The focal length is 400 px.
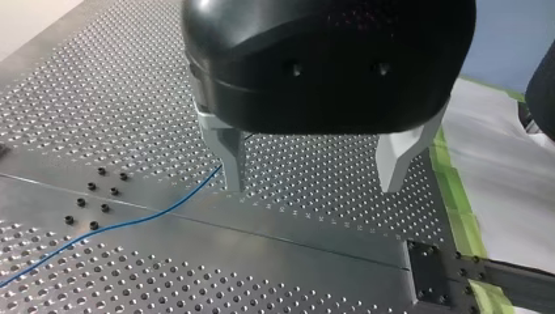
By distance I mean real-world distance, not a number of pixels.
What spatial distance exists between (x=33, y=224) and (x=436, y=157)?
0.674 metres

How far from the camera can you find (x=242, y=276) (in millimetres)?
486

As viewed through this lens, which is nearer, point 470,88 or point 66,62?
point 66,62

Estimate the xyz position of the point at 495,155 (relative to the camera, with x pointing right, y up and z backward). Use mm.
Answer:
(454, 31, -850)

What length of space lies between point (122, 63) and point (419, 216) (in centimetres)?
60.5

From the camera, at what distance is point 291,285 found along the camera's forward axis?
492 mm

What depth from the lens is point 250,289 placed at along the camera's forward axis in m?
0.476

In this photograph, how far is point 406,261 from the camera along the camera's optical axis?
1.854ft

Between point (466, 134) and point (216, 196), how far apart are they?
60.6cm

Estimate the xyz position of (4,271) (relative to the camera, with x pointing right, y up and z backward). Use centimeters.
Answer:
(-29.5, -10.9, -42.2)

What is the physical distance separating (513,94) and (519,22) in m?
0.327

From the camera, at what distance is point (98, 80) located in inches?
27.71

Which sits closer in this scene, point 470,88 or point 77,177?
point 77,177

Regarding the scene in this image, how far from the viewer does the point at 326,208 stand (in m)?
0.604

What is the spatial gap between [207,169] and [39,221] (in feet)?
0.743

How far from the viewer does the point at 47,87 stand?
0.657 m

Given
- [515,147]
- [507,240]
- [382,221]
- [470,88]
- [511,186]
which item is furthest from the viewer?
[470,88]

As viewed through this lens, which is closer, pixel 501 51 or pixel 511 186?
pixel 511 186

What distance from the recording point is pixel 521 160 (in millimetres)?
864

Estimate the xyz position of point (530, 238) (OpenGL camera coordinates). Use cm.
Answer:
(41.8, -11.7, -67.1)

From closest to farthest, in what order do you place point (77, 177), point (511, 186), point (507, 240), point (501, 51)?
point (77, 177), point (507, 240), point (511, 186), point (501, 51)

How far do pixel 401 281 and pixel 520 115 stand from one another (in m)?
0.753

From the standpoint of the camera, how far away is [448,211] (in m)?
0.667
